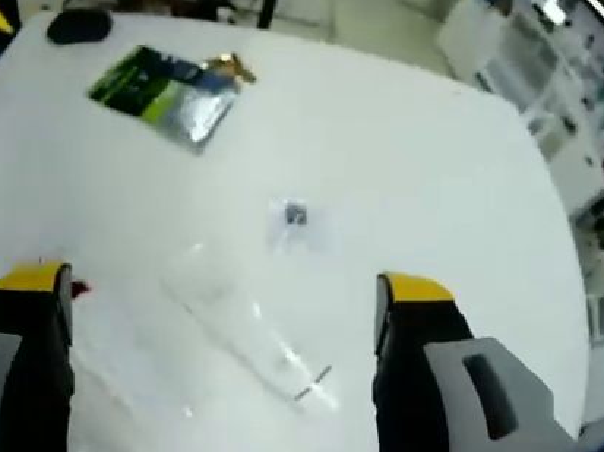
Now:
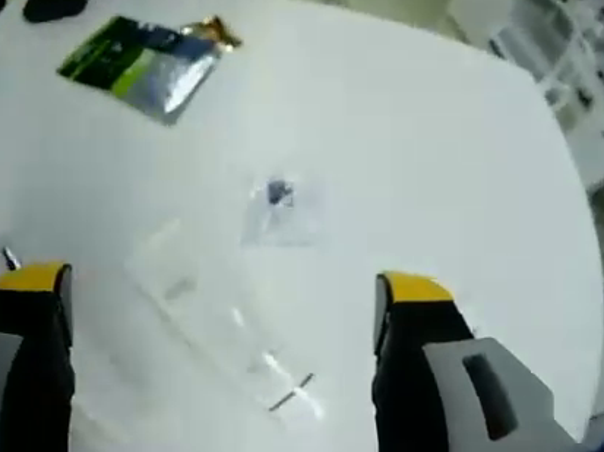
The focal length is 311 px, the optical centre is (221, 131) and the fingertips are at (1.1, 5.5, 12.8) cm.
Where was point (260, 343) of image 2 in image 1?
[282, 342]
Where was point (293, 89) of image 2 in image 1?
[304, 124]
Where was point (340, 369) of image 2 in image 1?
[351, 363]
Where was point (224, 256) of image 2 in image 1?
[249, 271]
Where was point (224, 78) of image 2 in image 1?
[243, 110]
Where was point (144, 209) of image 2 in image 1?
[174, 230]
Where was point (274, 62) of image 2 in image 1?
[288, 97]
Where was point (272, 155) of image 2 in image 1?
[287, 182]
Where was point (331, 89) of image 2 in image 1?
[337, 124]
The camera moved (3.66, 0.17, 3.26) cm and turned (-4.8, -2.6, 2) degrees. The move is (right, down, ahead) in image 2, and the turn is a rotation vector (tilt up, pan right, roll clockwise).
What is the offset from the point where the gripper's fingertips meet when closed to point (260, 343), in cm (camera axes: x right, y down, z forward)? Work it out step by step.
Same point in image 1: (282, 342)
Lens distortion: too large to triangulate
Estimated depth ≈ 18.8 cm
Right of the camera ≈ 2.8 cm
Down from the camera ≈ 15.6 cm
From the fingertips = (right, down, depth) − fingertips = (2.8, 15.6, 18.8) − (1.1, 5.5, 12.8) = (1.7, 10.1, 6.0) cm
Would the fingertips close on that exact spot? no
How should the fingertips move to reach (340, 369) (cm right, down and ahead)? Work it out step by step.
Same point in image 1: (351, 363)
Lens distortion: too large to triangulate
Estimated depth ≈ 17.7 cm
Right of the camera ≈ 9.2 cm
Down from the camera ≈ 18.6 cm
From the fingertips = (right, down, depth) − fingertips = (9.2, 18.6, 17.7) − (1.1, 5.5, 12.8) = (8.1, 13.1, 4.9) cm
Would the fingertips close on that exact spot? no
